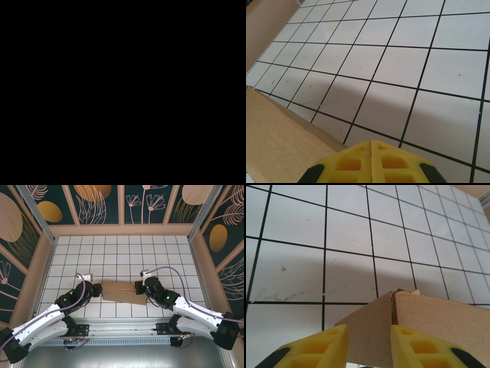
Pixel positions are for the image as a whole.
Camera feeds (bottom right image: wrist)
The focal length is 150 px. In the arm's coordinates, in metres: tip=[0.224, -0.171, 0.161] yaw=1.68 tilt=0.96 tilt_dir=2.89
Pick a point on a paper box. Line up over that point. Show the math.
Paper box: at (436, 326)
Spot straight below the gripper: (321, 338)
Gap right in the picture ≈ 0.060 m
Gap up in the picture ≈ 0.005 m
Picture right, in the arm's axes = (cos(yaw), sin(yaw)) = (cos(1.68), sin(1.68)) = (-0.109, 0.994)
Picture up, in the arm's axes = (-sin(yaw), cos(yaw)) = (-0.994, -0.109)
Move = gap right × picture right + gap up × picture up = 0.060 × (-0.109, 0.994) + 0.005 × (-0.994, -0.109) = (-0.012, 0.059) m
Goal = tip + move = (0.224, -0.171) + (-0.012, 0.059) = (0.212, -0.112) m
Length of the move = √((-0.012)² + 0.059²) = 0.060 m
Lined up before the move (within 0.02 m)? 0.060 ≥ 0.02, so no
